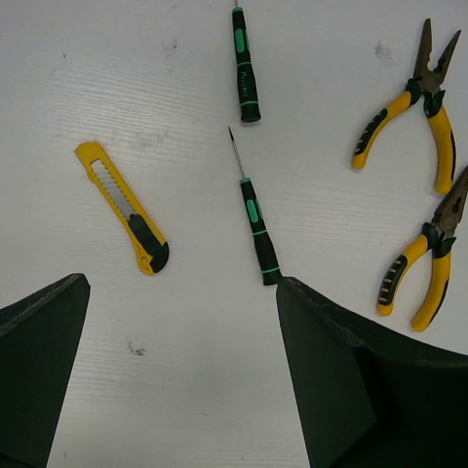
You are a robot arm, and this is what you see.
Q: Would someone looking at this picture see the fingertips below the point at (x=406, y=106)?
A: Yes
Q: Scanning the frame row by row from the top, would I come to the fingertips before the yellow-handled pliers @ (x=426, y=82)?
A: No
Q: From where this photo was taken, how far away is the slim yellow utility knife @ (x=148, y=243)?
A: ~329 mm
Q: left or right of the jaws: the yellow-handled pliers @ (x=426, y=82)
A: Right
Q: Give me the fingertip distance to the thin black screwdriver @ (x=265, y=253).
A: ~199 mm
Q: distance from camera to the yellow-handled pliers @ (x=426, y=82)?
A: ~343 mm
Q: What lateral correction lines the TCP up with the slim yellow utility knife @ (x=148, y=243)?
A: Left 36 mm
